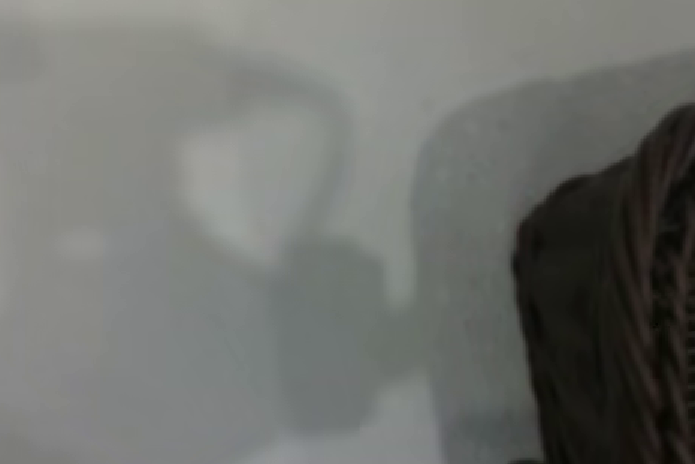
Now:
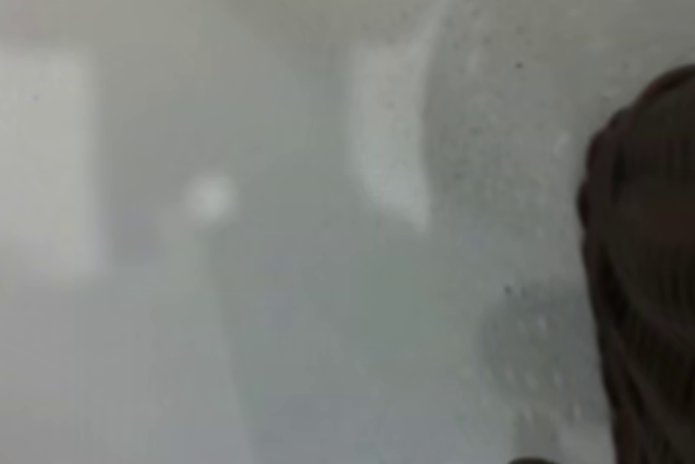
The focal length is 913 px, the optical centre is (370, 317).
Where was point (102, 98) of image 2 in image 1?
[199, 198]
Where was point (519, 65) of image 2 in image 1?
[468, 174]
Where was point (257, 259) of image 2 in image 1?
[297, 304]
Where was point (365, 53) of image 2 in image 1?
[367, 167]
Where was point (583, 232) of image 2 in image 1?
[517, 284]
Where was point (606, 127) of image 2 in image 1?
[527, 214]
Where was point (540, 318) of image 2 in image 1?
[488, 344]
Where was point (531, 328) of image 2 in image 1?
[482, 351]
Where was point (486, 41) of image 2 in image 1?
[446, 158]
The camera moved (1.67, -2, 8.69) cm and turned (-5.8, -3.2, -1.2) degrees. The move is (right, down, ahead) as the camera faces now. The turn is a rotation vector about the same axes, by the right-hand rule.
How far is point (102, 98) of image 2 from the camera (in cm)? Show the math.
In image 1: (199, 198)
Lens distortion: small
Without the rotation = (199, 198) rotated by (5.8, 3.2, 1.2) degrees = (252, 101)
Shift in x = 252 − 102 = 150 px
Pixels from centre = 252 − 370 = -118 px
Depth = (focal length × move right − pixels from centre × move ahead) / shift = (913 × 1.67 − (-118) × 8.69) / 150 = (1524.71 − (-1025.42)) / 150 = 2550.13 / 150 = 17.0 cm
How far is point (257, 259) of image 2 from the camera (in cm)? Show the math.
In image 1: (297, 304)
Lens distortion: small
Without the rotation = (297, 304) rotated by (5.8, 3.2, 1.2) degrees = (349, 210)
Shift in x = 349 − 257 = 92 px
Pixels from centre = 349 − 370 = -21 px
Depth = (focal length × move right − pixels from centre × move ahead) / shift = (913 × 1.67 − (-21) × 8.69) / 92 = (1524.71 − (-182.49)) / 92 = 1707.2 / 92 = 18.6 cm
